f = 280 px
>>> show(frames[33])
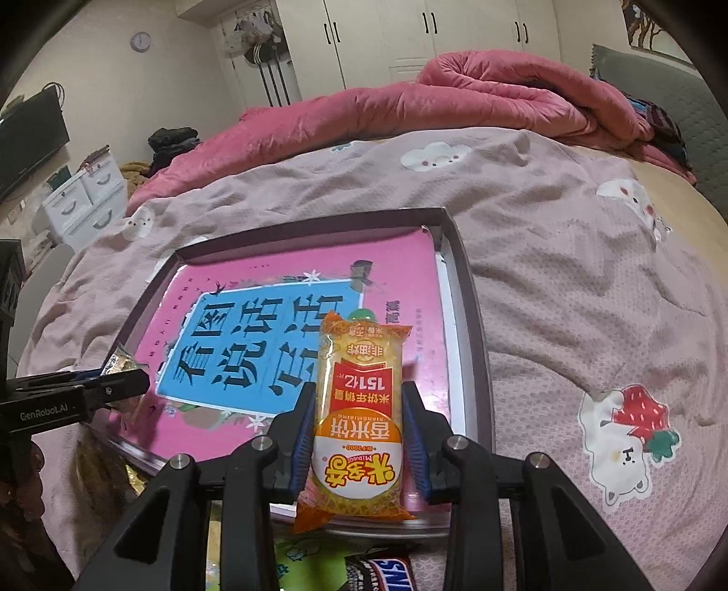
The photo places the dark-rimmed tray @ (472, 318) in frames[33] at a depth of 14.9 centimeters.
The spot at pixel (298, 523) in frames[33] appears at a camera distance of 8.5 centimeters.
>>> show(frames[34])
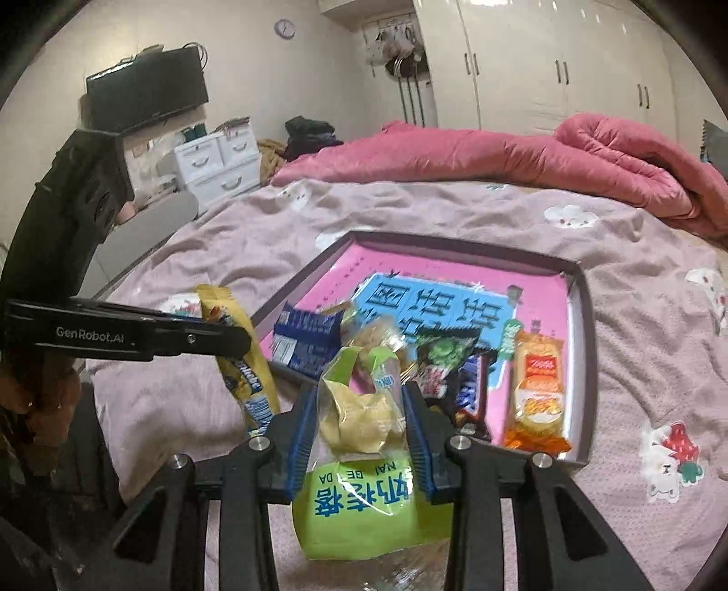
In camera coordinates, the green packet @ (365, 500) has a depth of 8.1 centimeters.
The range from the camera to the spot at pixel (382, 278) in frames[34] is 32.4 centimeters.
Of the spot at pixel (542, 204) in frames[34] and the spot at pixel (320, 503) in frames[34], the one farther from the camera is the spot at pixel (542, 204) in frames[34].
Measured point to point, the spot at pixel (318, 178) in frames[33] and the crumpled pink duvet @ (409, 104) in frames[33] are 36.4 centimeters apart.
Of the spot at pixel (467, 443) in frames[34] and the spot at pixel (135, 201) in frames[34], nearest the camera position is the spot at pixel (467, 443) in frames[34].
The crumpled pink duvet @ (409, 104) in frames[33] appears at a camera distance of 47.4 centimeters.
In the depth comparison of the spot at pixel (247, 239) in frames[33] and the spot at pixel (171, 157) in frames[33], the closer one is the spot at pixel (247, 239) in frames[33].
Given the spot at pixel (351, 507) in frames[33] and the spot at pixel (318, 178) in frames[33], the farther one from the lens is the spot at pixel (318, 178) in frames[33].
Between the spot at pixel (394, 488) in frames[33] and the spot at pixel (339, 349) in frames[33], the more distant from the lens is the spot at pixel (339, 349) in frames[33].
